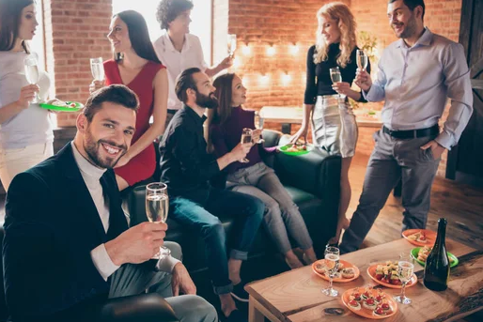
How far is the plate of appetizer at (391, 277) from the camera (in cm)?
201.4
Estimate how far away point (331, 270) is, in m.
1.942
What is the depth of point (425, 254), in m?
2.201
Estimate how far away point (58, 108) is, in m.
2.406
